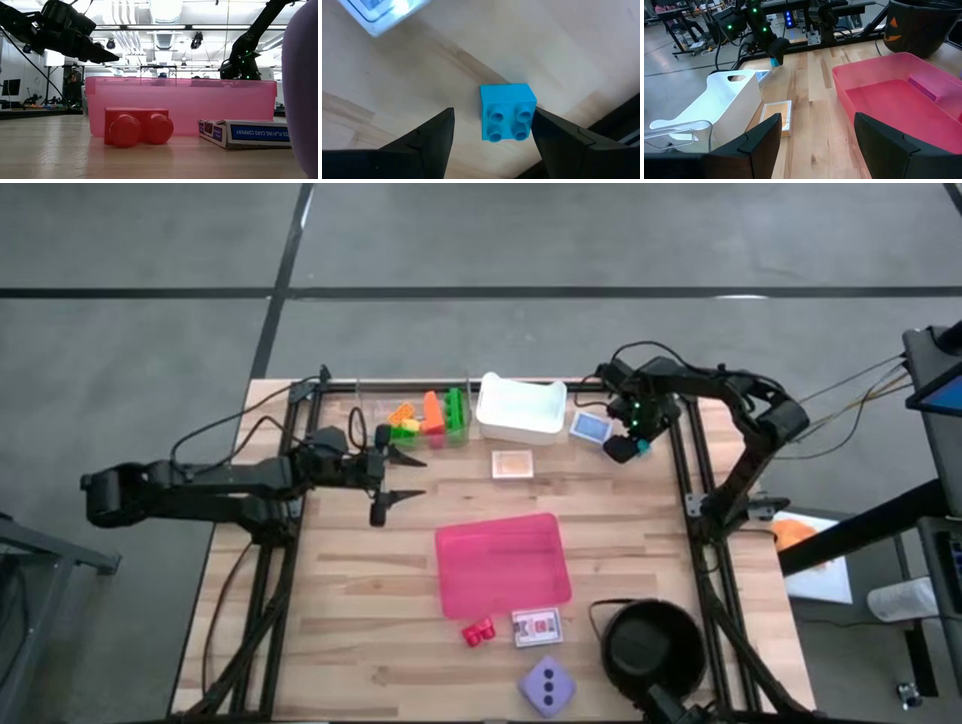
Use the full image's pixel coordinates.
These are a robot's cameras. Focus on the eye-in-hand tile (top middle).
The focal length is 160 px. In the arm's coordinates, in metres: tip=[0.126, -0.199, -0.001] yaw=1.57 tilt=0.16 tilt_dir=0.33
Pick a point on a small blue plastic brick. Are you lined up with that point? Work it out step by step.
Small blue plastic brick: at (507, 111)
Where the gripper would land: (495, 115)
Gap right in the image ≈ 0.006 m
Gap up in the image ≈ 0.007 m
Image right, in the arm's axes = (cos(yaw), sin(yaw)) = (cos(1.57), sin(1.57)) = (0.001, 1.000)
Image up, in the arm's axes = (-sin(yaw), cos(yaw)) = (-1.000, 0.001)
Move = gap right × image right + gap up × image up = 0.006 × (0.001, 1.000) + 0.007 × (-1.000, 0.001) = (-0.007, 0.006) m
Target = tip + move = (0.126, -0.199) + (-0.007, 0.006) = (0.119, -0.193) m
Length of the move = √((-0.007)² + 0.006²) = 0.009 m
Lined up (within 0.02 m)? 0.009 < 0.02, so yes
